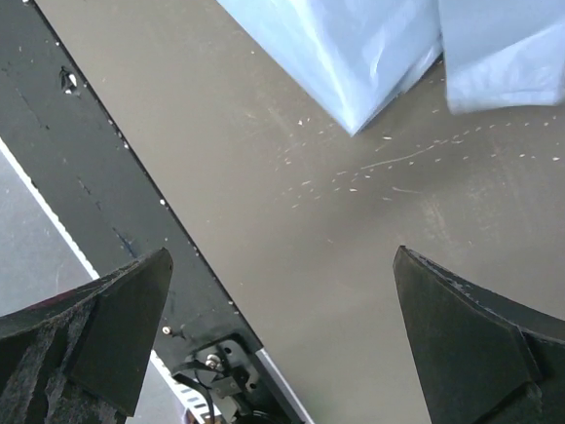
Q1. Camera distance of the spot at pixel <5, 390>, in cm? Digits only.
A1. 6.4

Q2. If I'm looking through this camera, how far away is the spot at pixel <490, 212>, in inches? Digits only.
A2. 9.0

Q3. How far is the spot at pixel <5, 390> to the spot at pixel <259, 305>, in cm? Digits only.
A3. 26.1

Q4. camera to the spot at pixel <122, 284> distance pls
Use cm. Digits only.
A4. 10.9

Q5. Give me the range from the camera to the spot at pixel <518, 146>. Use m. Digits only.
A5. 0.212

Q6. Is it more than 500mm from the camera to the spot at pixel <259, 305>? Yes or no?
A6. No

